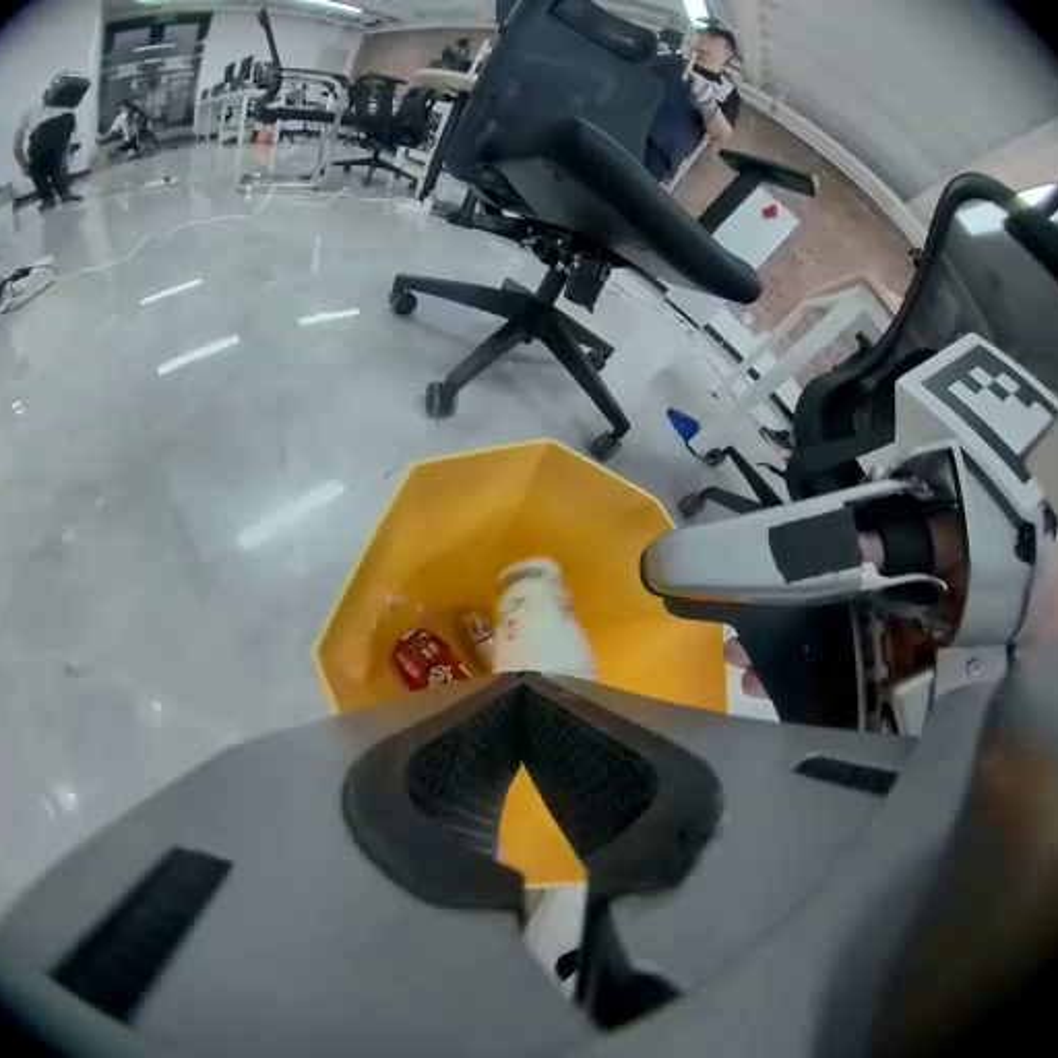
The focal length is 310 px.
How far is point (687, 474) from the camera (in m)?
0.876
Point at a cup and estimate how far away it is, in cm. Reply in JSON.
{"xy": [538, 616], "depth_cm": 20.3}
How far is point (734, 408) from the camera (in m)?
0.855
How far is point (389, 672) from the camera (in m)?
0.328
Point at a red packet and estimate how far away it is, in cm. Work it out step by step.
Location: (432, 658)
Edge pixels: (403, 677), (449, 648)
Size in pixels = √((449 − 403)² + (677 − 648)²) = 54 px
Real size ≈ 6.2 cm
Distance = focal length × real size / size in pixels = 310 × 6.2 / 54 = 35.6 cm
